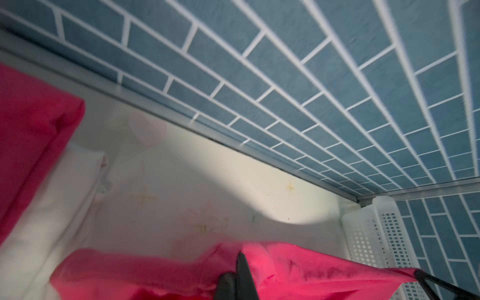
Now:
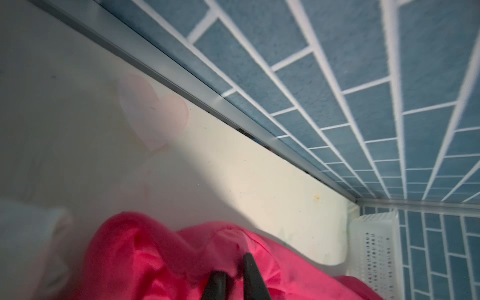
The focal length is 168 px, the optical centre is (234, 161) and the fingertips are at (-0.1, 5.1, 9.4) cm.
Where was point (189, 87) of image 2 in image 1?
[171, 117]
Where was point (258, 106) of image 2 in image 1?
[217, 121]
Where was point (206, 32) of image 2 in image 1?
[171, 86]
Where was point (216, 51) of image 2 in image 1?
[179, 94]
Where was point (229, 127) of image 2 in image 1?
[201, 137]
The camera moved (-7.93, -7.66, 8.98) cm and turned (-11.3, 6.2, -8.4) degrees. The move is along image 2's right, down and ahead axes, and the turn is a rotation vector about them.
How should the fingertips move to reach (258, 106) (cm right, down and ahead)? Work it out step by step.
In image 1: (217, 121)
Lens distortion: small
With the camera's turn undone = (217, 121) rotated by (11.3, -6.2, 8.4) degrees = (206, 79)
Shift in x = 206 - 258 = -52 px
Pixels from centre = 206 - 234 = -28 px
Depth = (focal length · move right - pixels from centre · move ahead) / shift = (168 · (-7.93) - (-28) · 8.98) / (-52) = (-1332.24 - (-251.44)) / (-52) = -1080.8 / (-52) = 20.8 cm
Right of the camera ≈ 3.0 cm
Down from the camera ≈ -6.4 cm
Offset = (right, down, depth) - fingertips = (3.0, -6.4, 20.8) - (-0.1, 5.1, 9.4) = (3.1, -11.5, 11.4) cm
If I closed now, would that point be between the fingertips? no
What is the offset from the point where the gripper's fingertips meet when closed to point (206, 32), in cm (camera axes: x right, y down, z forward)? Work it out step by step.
In image 1: (171, 86)
Lens distortion: small
With the camera's turn undone = (171, 86) rotated by (11.3, -6.2, 8.4) degrees = (156, 25)
Shift in x = 156 - 206 = -50 px
Pixels from centre = 156 - 234 = -78 px
Depth = (focal length · move right - pixels from centre · move ahead) / shift = (168 · (-7.93) - (-78) · 8.98) / (-50) = (-1332.24 - (-700.44)) / (-50) = -631.8 / (-50) = 12.6 cm
Right of the camera ≈ -2.1 cm
Down from the camera ≈ -9.1 cm
Offset = (right, down, depth) - fingertips = (-2.1, -9.1, 12.6) - (-0.1, 5.1, 9.4) = (-2.0, -14.2, 3.2) cm
If I closed now, would that point be between the fingertips? no
